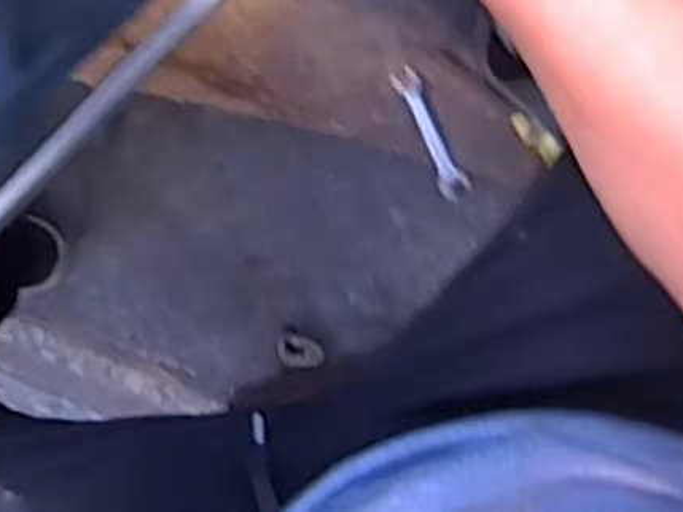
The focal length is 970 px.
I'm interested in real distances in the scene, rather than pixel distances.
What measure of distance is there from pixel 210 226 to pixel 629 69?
66.7cm

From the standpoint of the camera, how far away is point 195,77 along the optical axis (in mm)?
972

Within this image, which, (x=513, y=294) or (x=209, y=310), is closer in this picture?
(x=513, y=294)

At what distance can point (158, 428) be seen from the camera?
584 millimetres

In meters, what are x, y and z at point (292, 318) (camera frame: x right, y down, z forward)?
(-0.052, 0.067, 1.031)

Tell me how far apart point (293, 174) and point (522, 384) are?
0.505m

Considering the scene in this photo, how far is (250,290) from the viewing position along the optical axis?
1.025 meters

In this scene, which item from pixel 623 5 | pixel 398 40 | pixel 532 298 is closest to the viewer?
pixel 623 5

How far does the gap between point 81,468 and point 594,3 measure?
382 mm

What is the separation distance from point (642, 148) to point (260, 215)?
644 millimetres

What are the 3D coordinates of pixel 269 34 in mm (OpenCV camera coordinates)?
(-73, -226, 989)

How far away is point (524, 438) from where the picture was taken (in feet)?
1.574

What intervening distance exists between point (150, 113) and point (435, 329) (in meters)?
0.531

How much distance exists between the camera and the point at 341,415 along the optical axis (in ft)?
1.942

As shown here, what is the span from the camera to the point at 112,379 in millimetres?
1055

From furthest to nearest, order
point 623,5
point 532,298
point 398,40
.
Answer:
point 398,40, point 532,298, point 623,5

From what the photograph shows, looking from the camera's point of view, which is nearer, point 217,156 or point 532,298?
point 532,298

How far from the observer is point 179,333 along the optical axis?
1.046 meters

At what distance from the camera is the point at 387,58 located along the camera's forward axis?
993mm

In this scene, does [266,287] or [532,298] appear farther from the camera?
[266,287]

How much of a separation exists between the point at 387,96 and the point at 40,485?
1.884ft

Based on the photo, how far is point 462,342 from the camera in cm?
57.8

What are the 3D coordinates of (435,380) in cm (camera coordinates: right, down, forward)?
(5.6, 7.5, 58.2)
